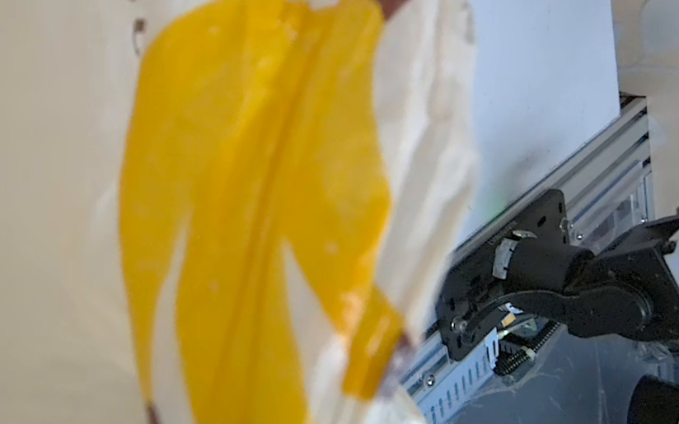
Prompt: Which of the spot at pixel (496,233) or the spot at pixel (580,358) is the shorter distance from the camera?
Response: The spot at pixel (496,233)

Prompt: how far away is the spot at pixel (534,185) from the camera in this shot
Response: About 59.5 cm

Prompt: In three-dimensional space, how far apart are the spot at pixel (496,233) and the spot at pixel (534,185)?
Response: About 7.8 cm

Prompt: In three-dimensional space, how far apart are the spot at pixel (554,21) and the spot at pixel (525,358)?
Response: About 30.9 cm

